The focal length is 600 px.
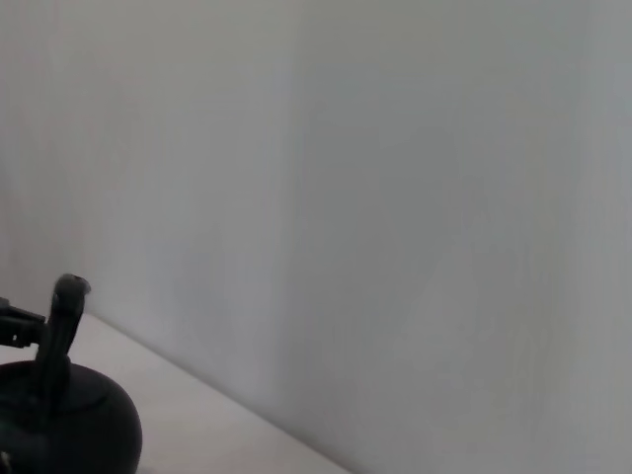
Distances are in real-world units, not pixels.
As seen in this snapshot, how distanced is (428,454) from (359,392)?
74 mm

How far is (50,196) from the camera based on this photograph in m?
0.906

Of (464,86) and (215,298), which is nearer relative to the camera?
(464,86)

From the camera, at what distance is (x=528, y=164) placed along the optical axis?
36.6cm

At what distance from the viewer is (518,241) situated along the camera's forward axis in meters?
0.378

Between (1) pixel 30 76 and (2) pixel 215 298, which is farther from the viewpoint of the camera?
(1) pixel 30 76

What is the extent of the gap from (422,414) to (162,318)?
0.382 meters

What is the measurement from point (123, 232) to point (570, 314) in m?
0.567

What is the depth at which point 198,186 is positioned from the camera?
2.048 feet

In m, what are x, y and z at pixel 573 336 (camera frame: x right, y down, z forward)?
(0.151, 0.059, 0.363)

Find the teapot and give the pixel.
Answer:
(64, 426)

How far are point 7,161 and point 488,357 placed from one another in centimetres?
90.6

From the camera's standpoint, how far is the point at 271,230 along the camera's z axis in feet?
1.808

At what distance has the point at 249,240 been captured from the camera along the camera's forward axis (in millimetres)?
577

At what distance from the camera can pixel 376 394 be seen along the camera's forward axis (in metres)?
0.487

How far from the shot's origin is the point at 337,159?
18.82 inches

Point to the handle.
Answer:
(62, 331)

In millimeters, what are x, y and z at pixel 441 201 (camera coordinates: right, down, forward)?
(82, -25, 414)

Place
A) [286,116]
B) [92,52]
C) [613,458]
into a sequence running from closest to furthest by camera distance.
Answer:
1. [613,458]
2. [286,116]
3. [92,52]
